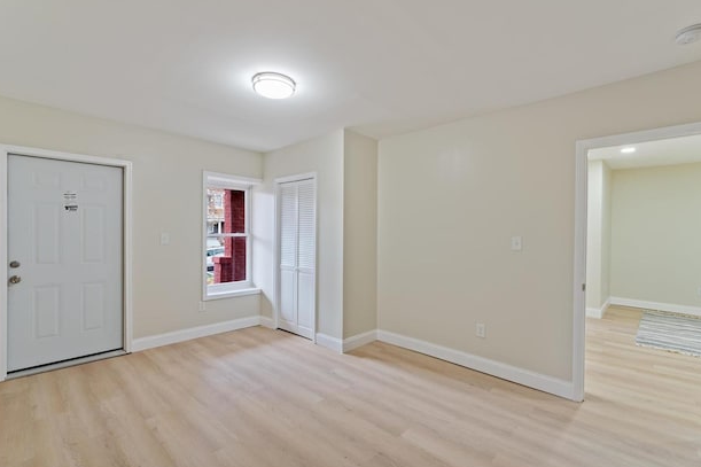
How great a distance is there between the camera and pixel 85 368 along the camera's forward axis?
318 cm

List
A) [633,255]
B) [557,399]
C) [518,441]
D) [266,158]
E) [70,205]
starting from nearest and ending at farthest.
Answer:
[518,441] < [557,399] < [70,205] < [266,158] < [633,255]

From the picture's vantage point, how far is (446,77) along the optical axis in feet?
8.36

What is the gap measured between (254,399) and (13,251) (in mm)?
2632

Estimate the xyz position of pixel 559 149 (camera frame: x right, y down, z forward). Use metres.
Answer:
(1.79, -0.72, 2.86)

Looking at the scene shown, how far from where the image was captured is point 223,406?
2559 mm

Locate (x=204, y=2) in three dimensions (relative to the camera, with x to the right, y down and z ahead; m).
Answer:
(-0.77, -1.21, 1.72)

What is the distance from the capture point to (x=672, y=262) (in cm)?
564

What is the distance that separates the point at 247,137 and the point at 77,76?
5.83ft

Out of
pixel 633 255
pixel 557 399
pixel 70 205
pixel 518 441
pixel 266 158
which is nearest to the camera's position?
pixel 518 441

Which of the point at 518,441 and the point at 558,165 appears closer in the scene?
the point at 518,441

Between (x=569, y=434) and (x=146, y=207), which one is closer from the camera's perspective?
(x=569, y=434)

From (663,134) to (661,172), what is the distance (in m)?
4.57

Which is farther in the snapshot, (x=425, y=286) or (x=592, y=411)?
(x=425, y=286)

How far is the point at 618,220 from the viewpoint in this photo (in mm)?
6127

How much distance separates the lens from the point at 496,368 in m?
3.19

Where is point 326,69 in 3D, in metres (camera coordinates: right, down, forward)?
(-0.18, -1.21, 2.42)

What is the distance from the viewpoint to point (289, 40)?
2.06m

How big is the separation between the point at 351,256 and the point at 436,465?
2.31 metres

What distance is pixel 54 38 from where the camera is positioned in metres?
2.03

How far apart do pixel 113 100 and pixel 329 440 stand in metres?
3.38

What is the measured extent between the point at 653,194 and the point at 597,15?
559cm

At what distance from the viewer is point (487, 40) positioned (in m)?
2.07
